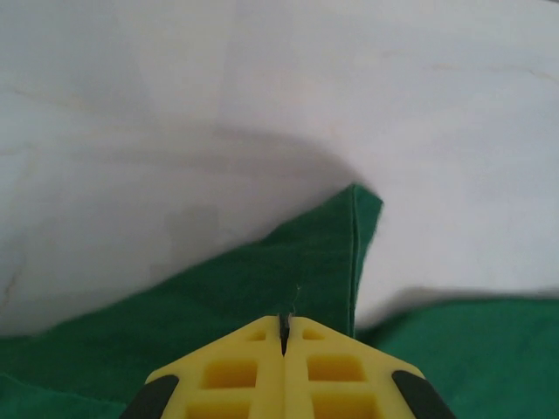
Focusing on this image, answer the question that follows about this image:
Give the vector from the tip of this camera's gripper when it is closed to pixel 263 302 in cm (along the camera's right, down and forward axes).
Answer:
(-1.1, 1.8, 10.2)

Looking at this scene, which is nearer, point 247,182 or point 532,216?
point 247,182

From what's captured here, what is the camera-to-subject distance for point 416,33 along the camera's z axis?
9.56 inches

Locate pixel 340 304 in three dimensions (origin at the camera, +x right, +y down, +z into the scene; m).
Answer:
(0.035, 0.055, 0.198)

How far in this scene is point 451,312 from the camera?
23.5 centimetres

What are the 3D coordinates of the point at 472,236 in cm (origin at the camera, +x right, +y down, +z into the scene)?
(13.9, 2.0, 24.8)

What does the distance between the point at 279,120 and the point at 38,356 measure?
18.2cm

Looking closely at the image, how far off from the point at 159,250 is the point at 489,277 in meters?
0.231

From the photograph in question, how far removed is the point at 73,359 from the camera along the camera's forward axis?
0.567 ft

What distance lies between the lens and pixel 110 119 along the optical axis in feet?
0.630

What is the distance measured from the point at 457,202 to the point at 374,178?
68mm

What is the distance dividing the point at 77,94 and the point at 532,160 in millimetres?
318

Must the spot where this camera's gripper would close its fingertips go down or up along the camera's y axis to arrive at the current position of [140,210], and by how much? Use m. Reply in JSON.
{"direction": "up", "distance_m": 0.034}

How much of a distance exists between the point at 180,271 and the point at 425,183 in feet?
0.568

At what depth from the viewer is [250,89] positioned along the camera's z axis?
0.695 ft

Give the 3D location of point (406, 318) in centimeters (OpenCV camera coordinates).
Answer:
(8.4, 7.2, 22.7)

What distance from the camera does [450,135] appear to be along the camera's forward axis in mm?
246

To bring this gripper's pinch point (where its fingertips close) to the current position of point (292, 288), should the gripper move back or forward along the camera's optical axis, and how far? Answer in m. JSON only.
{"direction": "forward", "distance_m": 0.105}

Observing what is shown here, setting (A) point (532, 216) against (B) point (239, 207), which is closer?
(B) point (239, 207)

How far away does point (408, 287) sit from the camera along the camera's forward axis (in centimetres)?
23.3

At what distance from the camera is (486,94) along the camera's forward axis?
256 millimetres

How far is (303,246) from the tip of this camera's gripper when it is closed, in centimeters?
11.0

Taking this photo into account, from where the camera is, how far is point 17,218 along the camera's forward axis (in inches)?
7.06

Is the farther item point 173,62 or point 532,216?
point 532,216
